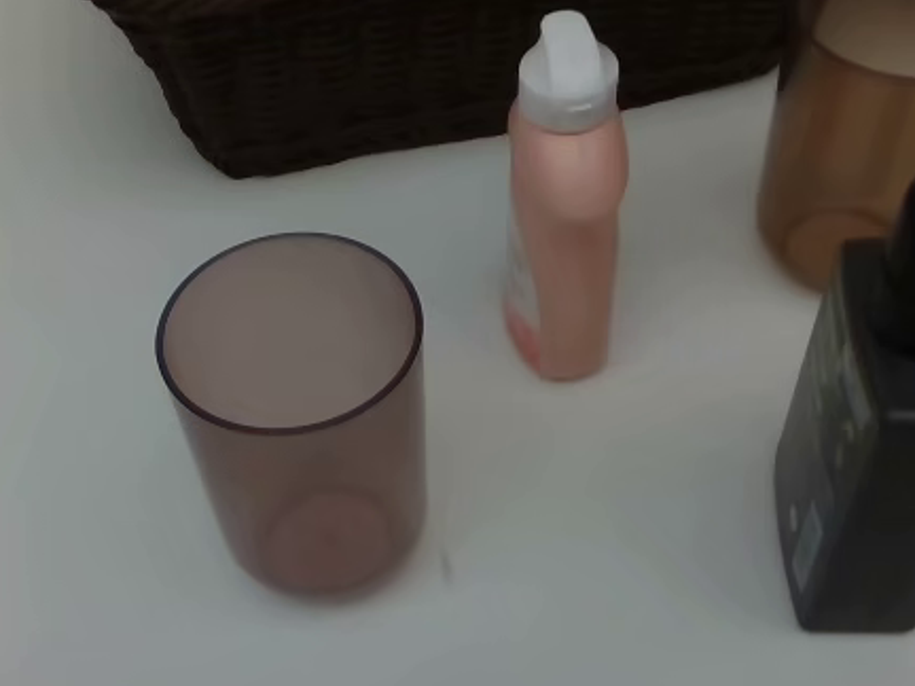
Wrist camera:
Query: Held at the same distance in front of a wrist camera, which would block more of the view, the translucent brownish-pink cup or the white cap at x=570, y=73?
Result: the translucent brownish-pink cup
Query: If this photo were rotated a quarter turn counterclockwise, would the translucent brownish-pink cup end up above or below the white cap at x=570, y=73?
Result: below
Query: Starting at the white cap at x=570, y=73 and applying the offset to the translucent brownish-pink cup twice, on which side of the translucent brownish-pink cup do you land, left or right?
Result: left
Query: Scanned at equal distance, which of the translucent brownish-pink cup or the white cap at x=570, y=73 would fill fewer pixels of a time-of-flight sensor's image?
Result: the white cap
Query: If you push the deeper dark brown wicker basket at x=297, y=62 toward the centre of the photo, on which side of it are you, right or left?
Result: left
